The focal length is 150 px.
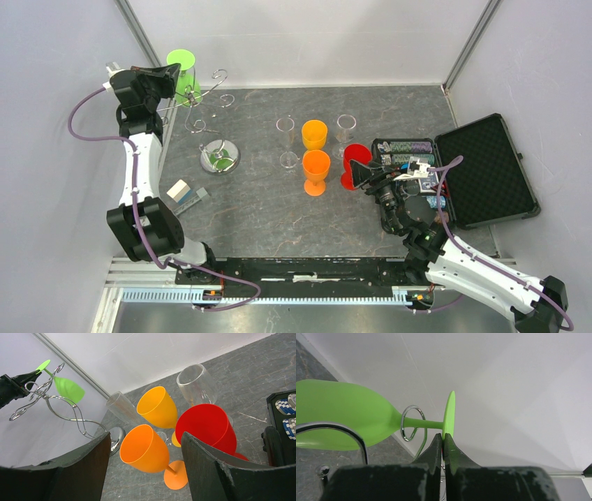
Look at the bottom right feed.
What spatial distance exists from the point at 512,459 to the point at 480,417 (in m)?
0.411

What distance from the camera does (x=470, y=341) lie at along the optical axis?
1.220ft

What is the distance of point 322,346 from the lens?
0.398 metres

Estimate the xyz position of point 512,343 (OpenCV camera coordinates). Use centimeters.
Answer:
(16.4, -18.2, 36.9)

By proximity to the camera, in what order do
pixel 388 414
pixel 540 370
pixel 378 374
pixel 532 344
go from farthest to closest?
pixel 378 374
pixel 540 370
pixel 532 344
pixel 388 414

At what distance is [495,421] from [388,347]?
0.451m

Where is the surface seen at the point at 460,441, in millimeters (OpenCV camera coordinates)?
(67, 117, 733)

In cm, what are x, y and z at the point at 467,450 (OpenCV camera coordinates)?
(10.9, 17.1, 79.4)

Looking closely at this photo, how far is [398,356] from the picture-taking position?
0.414 m

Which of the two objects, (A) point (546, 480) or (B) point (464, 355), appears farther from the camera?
(B) point (464, 355)

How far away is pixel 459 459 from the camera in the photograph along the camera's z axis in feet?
0.278

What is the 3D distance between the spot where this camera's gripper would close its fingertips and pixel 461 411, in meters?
0.427

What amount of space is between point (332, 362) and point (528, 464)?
1010 millimetres

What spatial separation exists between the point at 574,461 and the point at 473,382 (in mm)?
761

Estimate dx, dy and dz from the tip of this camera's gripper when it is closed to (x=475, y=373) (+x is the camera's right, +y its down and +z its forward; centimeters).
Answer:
(8.7, -14.6, 29.3)

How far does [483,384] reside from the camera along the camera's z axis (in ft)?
1.542

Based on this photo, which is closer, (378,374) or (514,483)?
(514,483)

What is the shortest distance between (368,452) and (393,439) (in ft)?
0.519

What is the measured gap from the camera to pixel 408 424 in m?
0.160

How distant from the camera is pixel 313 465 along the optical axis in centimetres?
36.1

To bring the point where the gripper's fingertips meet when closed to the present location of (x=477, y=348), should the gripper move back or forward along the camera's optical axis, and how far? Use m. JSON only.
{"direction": "forward", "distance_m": 0.236}

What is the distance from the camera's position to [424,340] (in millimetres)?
376

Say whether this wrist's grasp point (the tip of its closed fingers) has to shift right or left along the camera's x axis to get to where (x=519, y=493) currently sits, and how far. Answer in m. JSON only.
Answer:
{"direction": "right", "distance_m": 0.017}

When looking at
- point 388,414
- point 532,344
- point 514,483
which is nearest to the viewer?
point 514,483

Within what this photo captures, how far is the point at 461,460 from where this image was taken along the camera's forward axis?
0.082m

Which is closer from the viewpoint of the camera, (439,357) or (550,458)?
(439,357)

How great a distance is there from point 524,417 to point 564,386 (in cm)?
16.3
